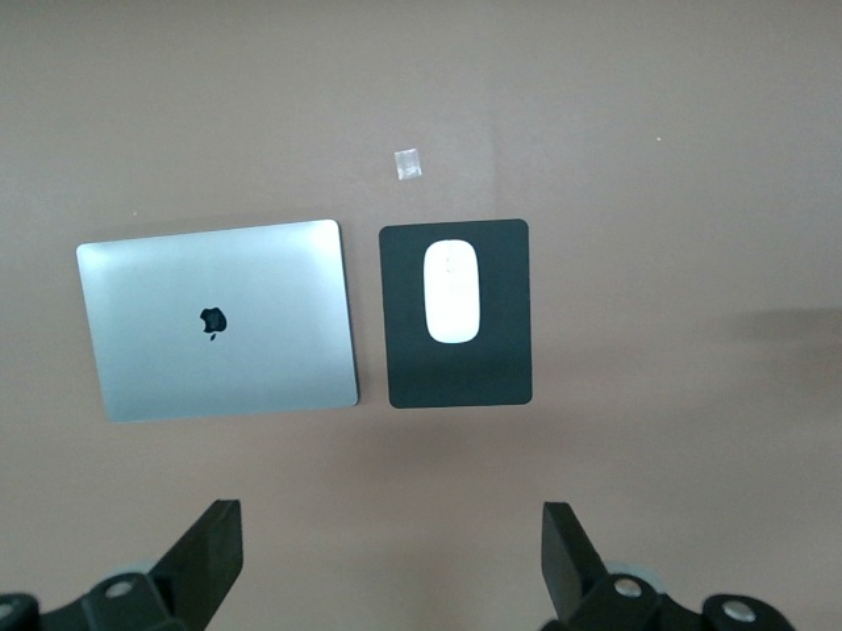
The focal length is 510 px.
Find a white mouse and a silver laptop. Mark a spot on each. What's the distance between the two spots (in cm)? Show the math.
White mouse: at (451, 275), depth ≈ 56.3 cm
Silver laptop: at (224, 321), depth ≈ 57.4 cm
Gap in the image plane ≈ 26.1 cm
Depth gap = 57.4 - 56.3 = 1.1 cm
Total distance = √(gap in the image plane² + depth gap²) = √(26.1² + 1.1²) = 26.1 cm
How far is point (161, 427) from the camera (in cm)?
60.9
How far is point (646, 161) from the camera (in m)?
0.54
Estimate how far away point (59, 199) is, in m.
0.57
